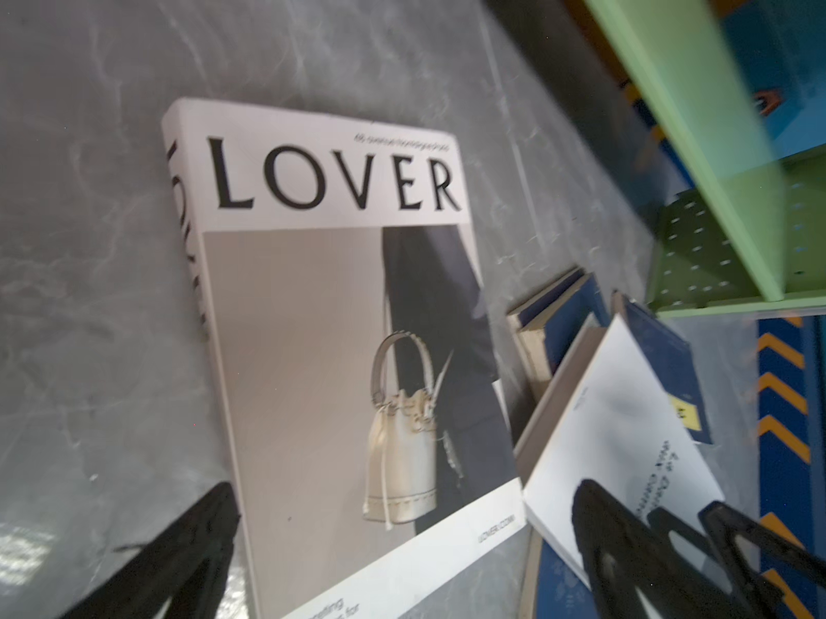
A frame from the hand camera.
Do you know how far the fingertips are from the white book at <617, 439>?
=> Estimated at 10.9 in.
